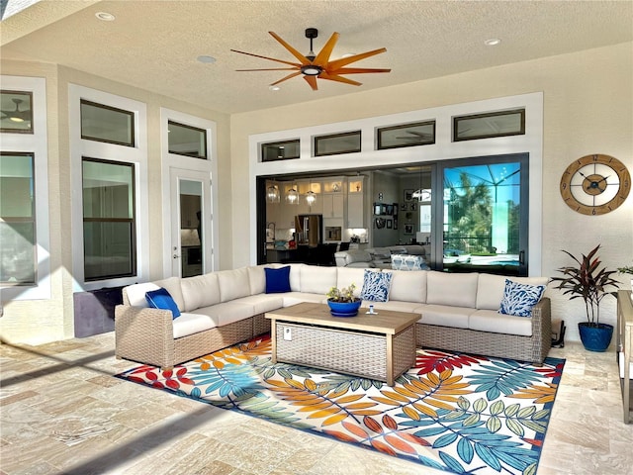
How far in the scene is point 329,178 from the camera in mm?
11930

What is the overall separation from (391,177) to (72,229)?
8904mm

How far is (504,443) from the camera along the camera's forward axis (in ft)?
9.41

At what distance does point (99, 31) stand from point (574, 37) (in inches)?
198

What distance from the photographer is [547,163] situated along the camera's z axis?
5539mm

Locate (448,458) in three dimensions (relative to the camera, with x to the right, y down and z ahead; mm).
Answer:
(791, 1324, 2688)

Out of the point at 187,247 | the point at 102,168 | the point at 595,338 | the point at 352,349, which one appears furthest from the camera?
the point at 187,247

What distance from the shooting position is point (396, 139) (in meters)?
6.70

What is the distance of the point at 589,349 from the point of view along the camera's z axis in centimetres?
496

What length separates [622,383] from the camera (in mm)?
3365

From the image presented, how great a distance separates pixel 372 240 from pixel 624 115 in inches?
283

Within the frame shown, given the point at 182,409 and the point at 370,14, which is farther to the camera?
the point at 370,14

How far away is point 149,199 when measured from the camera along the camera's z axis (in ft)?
22.1

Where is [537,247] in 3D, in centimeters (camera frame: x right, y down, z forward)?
(275, 13, 559)

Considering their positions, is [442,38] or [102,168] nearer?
[442,38]

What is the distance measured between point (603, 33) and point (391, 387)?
14.1 ft

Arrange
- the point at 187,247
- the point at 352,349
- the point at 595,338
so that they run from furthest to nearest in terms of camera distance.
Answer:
the point at 187,247
the point at 595,338
the point at 352,349

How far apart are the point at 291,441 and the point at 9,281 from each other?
4.53 metres

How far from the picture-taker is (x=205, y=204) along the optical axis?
25.6 ft

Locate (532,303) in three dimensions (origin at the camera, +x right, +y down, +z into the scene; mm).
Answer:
(2226, 677, 4621)

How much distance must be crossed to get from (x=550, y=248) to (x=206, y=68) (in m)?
4.90

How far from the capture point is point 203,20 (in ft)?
14.4
